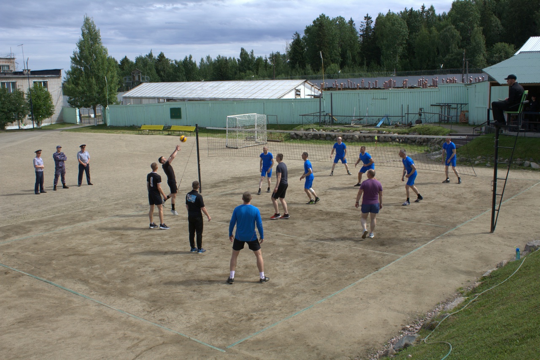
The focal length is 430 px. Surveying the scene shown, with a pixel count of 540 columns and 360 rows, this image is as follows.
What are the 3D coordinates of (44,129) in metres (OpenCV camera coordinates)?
(-28.28, -6.26, 54.03)

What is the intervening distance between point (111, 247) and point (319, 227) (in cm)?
575

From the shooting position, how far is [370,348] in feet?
21.1

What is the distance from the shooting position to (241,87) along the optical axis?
51.1 meters

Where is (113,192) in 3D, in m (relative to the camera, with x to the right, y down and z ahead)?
(-6.53, 0.54, 18.05)

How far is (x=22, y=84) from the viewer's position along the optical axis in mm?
60719

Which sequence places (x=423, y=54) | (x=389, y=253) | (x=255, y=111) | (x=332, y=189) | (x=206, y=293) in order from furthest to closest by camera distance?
(x=423, y=54) → (x=255, y=111) → (x=332, y=189) → (x=389, y=253) → (x=206, y=293)

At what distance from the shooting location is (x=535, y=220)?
490 inches

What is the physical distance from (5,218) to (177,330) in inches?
415

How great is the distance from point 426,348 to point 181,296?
4555 millimetres

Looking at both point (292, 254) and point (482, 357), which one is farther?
point (292, 254)

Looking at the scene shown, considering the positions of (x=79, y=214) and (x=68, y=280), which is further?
(x=79, y=214)

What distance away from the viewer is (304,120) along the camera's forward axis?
41.9 m

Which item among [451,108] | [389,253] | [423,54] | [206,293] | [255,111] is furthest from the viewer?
[423,54]

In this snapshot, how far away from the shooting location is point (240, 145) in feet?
107

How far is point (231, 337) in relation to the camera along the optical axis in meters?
6.85

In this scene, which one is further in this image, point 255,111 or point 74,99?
point 74,99

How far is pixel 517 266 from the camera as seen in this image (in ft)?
27.1

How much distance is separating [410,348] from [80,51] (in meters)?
63.5

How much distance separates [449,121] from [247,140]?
1667cm

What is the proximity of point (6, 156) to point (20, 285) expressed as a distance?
24.8m

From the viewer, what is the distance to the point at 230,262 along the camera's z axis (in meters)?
9.60

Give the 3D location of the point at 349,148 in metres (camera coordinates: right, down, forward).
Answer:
(5.35, -2.10, 29.17)
